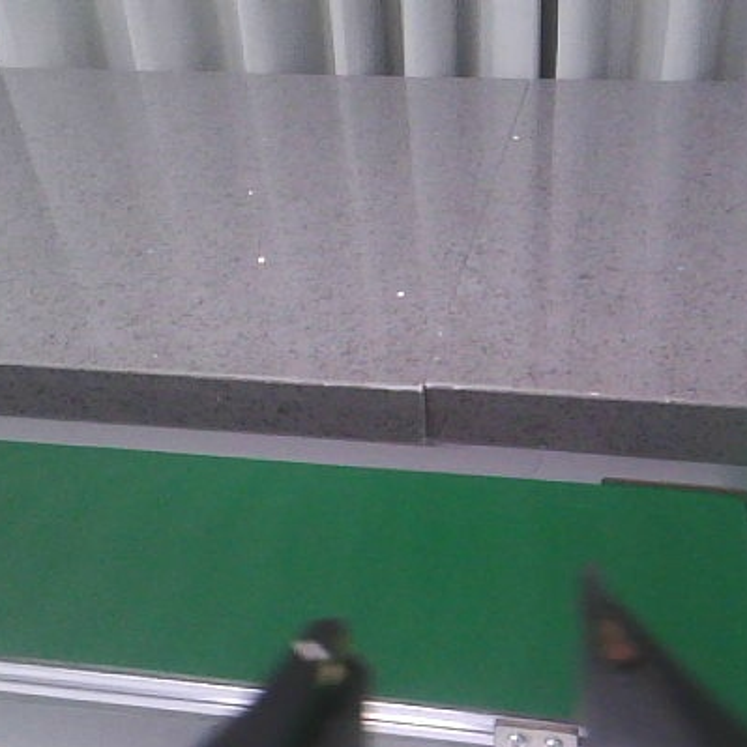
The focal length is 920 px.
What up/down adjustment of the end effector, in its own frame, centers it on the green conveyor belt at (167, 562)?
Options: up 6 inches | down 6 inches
down 6 inches

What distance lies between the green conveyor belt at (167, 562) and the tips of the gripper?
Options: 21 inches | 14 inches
14 inches

